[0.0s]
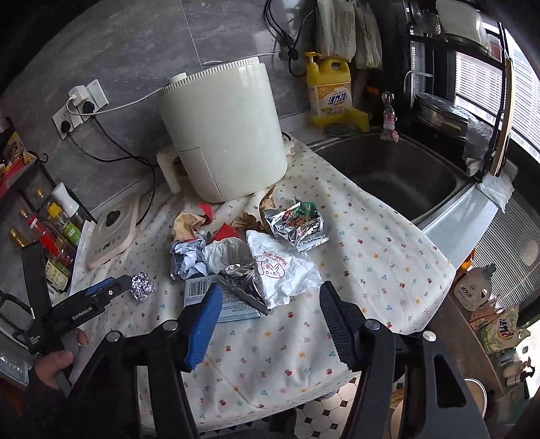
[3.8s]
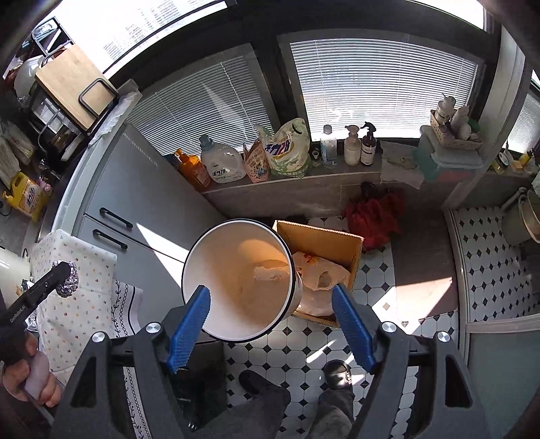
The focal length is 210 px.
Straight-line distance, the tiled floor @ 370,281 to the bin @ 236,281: 690 millimeters.
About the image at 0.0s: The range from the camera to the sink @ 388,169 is 541 millimeters.
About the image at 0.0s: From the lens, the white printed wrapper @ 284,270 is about 248 millimeters away.
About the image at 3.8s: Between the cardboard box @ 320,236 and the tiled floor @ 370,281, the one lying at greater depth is the tiled floor.
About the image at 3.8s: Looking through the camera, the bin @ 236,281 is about 567 millimeters away.
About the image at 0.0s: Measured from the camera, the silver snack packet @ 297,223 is 285 millimeters away.
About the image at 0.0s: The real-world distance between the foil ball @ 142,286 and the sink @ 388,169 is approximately 685 millimeters.
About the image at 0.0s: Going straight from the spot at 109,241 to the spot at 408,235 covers 604 millimeters.
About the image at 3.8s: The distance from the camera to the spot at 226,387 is 880 millimeters.
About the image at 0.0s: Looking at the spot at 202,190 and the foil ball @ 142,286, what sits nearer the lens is the foil ball @ 142,286.
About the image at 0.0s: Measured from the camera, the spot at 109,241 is 386 millimeters away.
